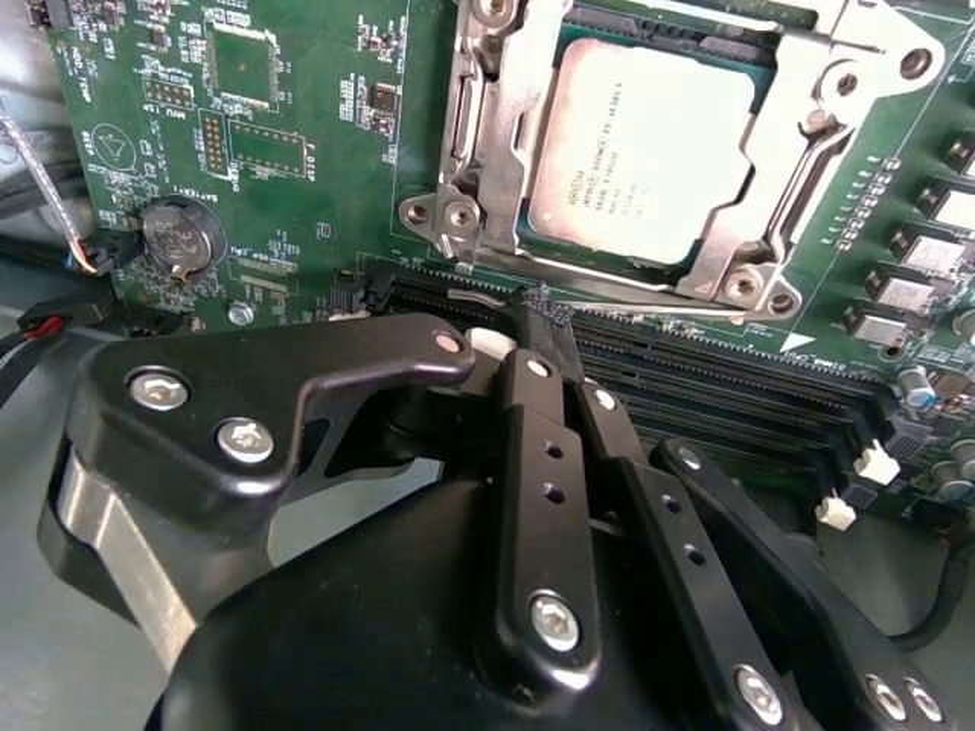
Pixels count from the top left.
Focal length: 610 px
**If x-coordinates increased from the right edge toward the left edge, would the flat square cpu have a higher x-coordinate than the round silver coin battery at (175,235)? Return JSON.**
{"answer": "no"}

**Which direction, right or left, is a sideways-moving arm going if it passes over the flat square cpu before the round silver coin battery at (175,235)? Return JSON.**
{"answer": "left"}

